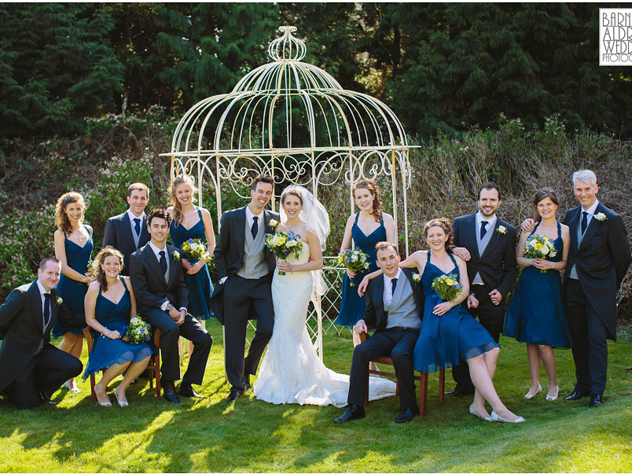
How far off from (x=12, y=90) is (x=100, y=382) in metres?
10.5

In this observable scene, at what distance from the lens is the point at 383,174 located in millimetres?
10429

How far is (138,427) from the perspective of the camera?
198 inches

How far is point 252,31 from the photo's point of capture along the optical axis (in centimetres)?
1455

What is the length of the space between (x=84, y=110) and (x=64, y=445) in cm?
1182

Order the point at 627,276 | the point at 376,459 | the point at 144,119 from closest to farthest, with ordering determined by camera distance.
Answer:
the point at 376,459
the point at 627,276
the point at 144,119

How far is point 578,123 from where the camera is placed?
499 inches

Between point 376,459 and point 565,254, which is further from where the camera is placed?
point 565,254

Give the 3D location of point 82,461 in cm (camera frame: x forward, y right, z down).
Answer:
(438, -164, 157)

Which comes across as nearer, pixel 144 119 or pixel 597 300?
pixel 597 300

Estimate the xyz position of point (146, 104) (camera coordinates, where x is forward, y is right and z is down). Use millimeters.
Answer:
(16383, -4438, -3460)

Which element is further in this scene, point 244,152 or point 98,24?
point 98,24

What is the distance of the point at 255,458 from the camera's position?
4.42 meters

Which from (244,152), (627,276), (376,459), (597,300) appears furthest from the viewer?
(627,276)

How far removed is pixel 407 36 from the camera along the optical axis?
15.9 meters

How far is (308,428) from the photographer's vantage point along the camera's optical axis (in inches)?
198

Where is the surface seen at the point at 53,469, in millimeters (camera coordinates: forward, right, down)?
(4236, -1779, 1579)

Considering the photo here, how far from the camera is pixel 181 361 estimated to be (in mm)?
7021

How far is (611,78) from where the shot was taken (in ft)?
43.2

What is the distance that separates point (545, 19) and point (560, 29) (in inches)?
19.7

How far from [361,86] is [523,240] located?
450 inches

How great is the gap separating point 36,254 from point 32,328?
5848 mm

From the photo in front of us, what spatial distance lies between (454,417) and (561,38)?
34.8ft
